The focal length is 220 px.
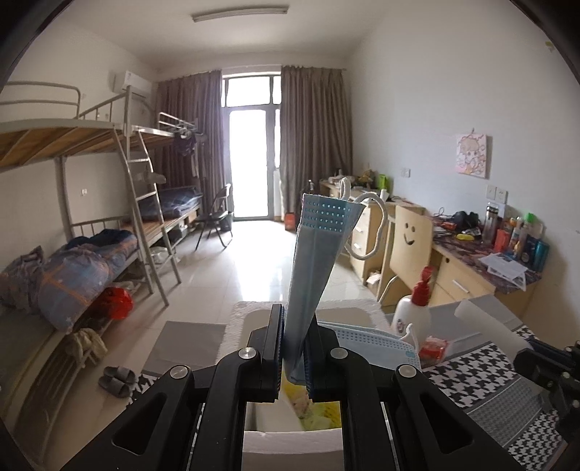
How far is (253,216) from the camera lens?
388.6 centimetres

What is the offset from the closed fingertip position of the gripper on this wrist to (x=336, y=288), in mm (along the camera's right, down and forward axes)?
(407, 290, 1852)

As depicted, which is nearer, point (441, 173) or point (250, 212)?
point (441, 173)

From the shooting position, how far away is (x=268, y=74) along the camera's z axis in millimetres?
2879

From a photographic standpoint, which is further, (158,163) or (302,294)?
(158,163)

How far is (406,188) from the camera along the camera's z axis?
1999mm

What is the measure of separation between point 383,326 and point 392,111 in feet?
8.645

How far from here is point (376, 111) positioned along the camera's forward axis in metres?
2.318

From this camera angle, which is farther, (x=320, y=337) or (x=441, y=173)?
(x=441, y=173)

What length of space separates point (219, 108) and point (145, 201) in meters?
1.873

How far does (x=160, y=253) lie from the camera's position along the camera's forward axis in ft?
6.628

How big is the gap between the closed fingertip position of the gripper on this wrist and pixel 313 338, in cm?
4.2

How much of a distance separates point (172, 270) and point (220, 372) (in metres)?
2.498

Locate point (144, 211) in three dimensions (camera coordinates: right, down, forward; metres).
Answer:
(-1.956, -0.550, 2.468)

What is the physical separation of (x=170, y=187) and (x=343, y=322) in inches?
155.20

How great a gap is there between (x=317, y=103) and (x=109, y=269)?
3.594 metres

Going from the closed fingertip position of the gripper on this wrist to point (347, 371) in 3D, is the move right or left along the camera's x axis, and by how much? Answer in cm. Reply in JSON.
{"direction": "right", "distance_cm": 2.0}

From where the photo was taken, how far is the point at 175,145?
7.366 ft

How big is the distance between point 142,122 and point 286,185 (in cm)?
275.9

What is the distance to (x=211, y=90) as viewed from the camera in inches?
109.70

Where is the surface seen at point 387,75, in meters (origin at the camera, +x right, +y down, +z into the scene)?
(1.127, -2.083, 1.820)

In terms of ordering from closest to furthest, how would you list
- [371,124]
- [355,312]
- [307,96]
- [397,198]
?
[355,312]
[397,198]
[371,124]
[307,96]

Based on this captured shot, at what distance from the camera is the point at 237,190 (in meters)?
3.678

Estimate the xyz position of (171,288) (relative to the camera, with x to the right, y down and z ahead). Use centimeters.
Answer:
(-113.4, 33.8, 187.9)

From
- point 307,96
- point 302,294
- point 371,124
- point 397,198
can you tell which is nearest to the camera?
point 302,294

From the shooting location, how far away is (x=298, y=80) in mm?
2875

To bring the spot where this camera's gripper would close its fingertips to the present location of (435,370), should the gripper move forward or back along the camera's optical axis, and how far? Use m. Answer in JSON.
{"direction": "forward", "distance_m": 0.175}
